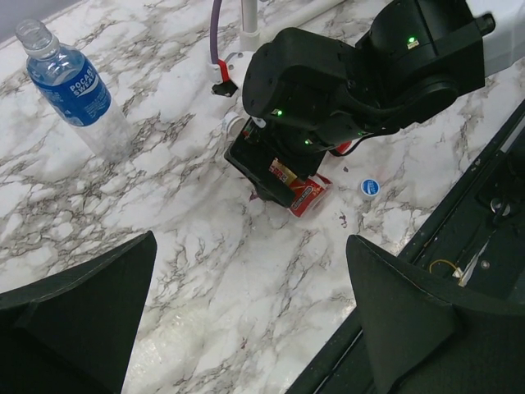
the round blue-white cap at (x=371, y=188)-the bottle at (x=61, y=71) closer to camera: bottle
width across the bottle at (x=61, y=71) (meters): 0.062
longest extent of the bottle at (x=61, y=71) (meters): 0.213
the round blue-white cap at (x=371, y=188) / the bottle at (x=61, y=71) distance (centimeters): 41.5
